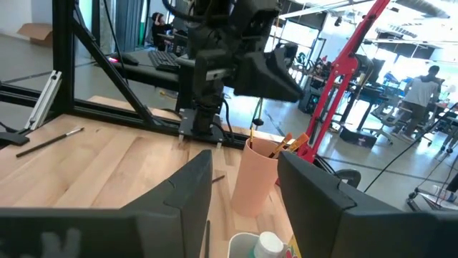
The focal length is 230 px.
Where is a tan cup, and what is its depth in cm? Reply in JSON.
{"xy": [258, 175], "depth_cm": 38.5}
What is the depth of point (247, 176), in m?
0.397
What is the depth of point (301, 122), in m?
4.381
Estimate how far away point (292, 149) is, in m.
0.387
